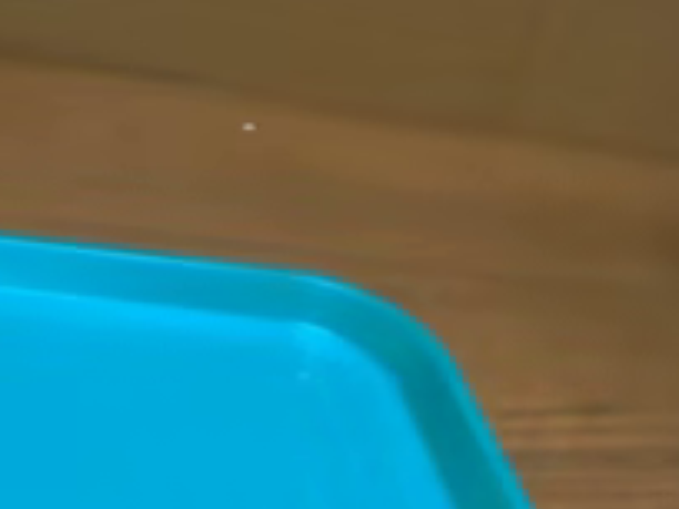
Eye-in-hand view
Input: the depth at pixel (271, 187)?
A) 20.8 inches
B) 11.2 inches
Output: A
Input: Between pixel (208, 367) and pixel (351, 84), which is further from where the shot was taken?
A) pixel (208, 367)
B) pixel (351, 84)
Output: B
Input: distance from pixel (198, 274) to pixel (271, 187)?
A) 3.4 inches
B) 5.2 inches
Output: B
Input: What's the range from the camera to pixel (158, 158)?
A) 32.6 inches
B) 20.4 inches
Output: B
